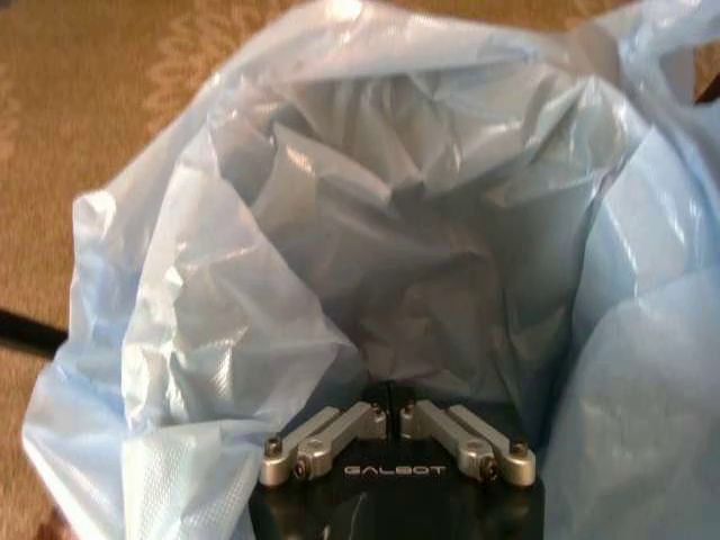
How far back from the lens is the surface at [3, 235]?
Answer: 446mm
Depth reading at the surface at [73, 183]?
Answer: 474mm
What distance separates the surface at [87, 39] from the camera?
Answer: 570mm
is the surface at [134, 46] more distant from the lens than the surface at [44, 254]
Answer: yes
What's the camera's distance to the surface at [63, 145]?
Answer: 497mm
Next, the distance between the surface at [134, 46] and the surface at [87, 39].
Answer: 78mm
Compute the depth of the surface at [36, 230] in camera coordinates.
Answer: 450mm
